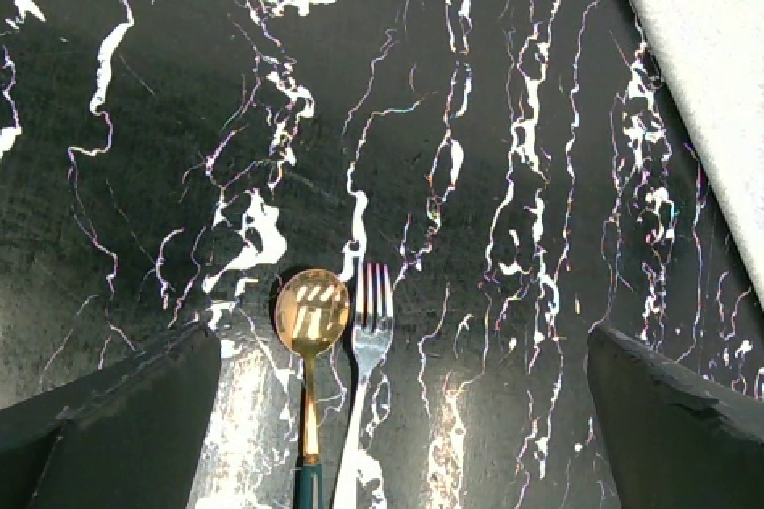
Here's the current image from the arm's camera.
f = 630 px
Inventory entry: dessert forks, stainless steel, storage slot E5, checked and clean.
<question>Left or right of the gripper: the spoon near (308, 413)?</question>
<answer>Left.</answer>
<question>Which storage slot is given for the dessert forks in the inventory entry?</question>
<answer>The dessert forks are in storage slot E5.</answer>
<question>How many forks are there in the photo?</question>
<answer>There is one fork.</answer>
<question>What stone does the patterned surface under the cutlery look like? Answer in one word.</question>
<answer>Marble</answer>
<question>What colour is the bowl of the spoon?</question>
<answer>The bowl of the spoon is gold.</answer>
<question>By how much should the gripper move forward to bring its tips level with the spoon near (308, 413)?</question>
<answer>Approximately 7.0 cm.</answer>
